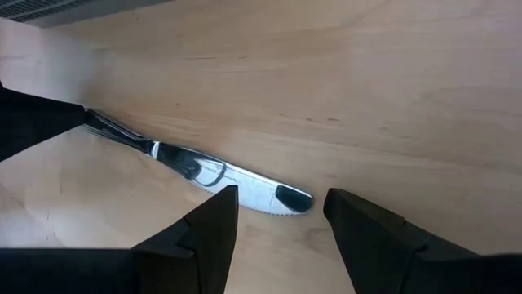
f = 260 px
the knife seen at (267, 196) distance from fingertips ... 9 millimeters
